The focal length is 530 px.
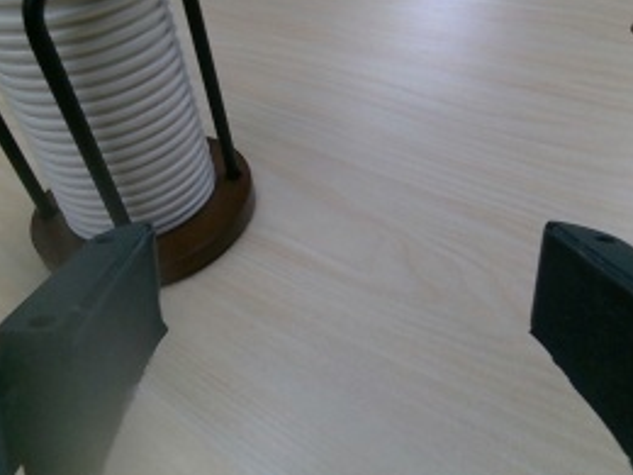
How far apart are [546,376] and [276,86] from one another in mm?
239

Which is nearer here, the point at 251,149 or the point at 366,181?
the point at 366,181

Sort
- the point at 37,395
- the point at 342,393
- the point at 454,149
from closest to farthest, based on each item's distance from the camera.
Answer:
the point at 37,395, the point at 342,393, the point at 454,149

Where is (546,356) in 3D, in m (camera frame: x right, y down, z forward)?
(0.080, 0.042, 0.188)

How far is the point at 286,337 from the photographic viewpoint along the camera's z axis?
202mm

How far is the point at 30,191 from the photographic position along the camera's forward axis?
0.24 m

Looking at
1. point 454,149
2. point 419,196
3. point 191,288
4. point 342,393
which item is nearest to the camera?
point 342,393

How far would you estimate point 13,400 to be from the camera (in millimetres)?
66

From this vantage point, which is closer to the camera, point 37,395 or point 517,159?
point 37,395

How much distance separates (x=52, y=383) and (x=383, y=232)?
185 mm

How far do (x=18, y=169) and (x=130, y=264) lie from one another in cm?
18.1

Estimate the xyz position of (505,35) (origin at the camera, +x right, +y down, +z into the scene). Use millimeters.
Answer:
(131, -141, 367)

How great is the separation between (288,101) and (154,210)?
0.14 metres

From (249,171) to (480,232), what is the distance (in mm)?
112

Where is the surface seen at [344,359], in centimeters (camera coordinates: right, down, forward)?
(1.0, 4.4, 19.3)

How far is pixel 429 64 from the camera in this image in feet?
1.13

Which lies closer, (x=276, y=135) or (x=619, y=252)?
(x=619, y=252)

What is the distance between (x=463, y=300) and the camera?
0.684ft

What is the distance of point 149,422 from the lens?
182 millimetres

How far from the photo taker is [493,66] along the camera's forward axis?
1.100ft

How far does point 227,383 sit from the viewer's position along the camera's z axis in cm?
19.0

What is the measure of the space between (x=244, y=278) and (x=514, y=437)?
11.7 cm

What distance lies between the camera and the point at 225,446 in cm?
17.4
